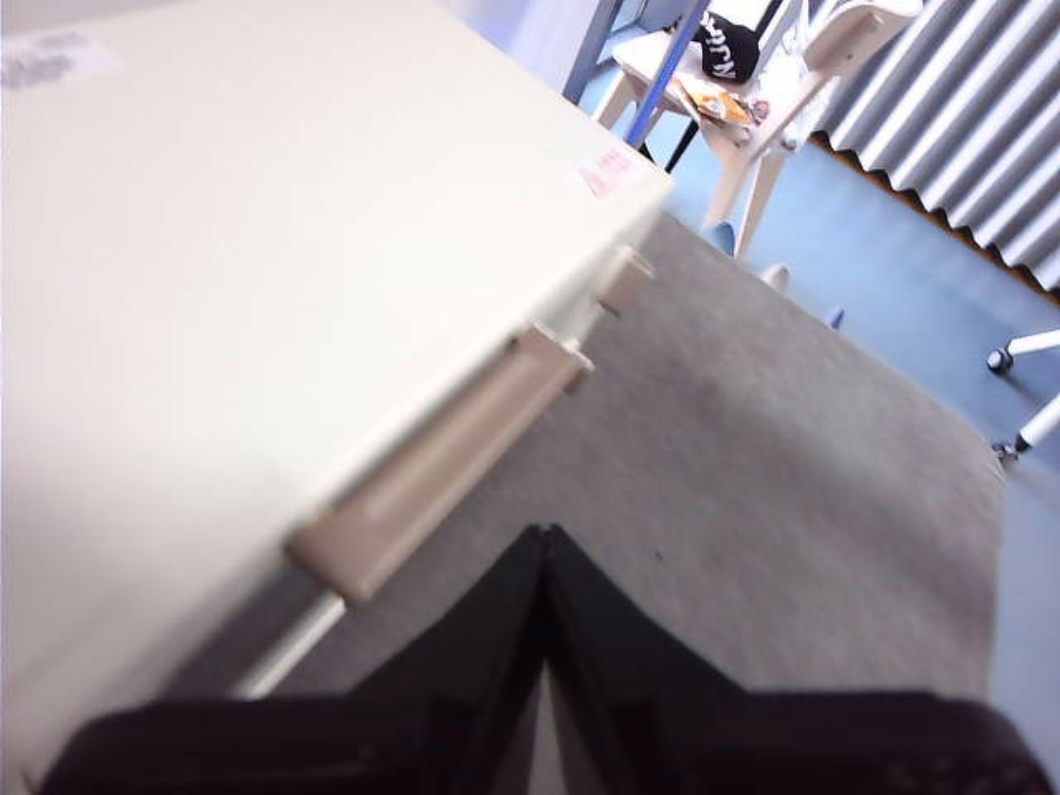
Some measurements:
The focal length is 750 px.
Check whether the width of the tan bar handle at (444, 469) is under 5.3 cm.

Yes

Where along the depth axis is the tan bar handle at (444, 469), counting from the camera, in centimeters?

25.3 cm

